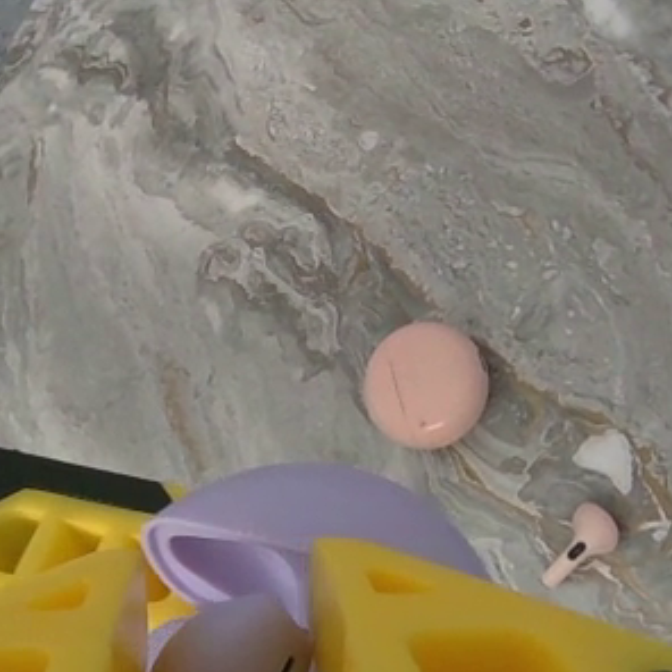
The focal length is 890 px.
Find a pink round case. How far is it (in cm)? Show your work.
Location: (423, 380)
Endpoints: (413, 448), (438, 324)
Span in the image = sqrt((438 - 413)**2 + (448 - 324)**2) = 126 px
True span ~ 4.9 cm
Depth = focal length * true span / span in the image = 890 * 4.9 / 126 = 34.6 cm
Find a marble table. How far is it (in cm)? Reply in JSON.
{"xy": [577, 44], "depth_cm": 36.5}
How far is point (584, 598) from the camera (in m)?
0.297
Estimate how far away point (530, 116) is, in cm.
36.8
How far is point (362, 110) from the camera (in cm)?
42.8
